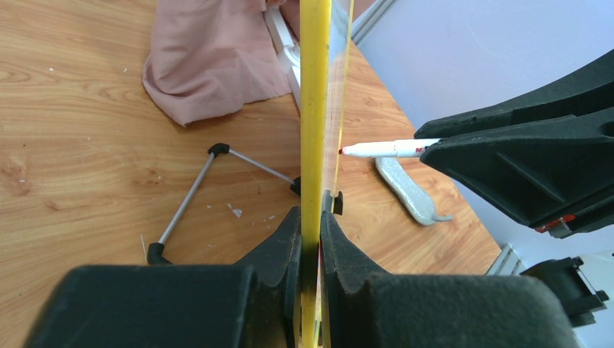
Relative to the jaws, the side-to-side position of the marker at (408, 148) is 5 centimeters to the right.
In the gripper's forward direction, the gap from the tips to the marker at (408, 148) measures 4 centimeters.
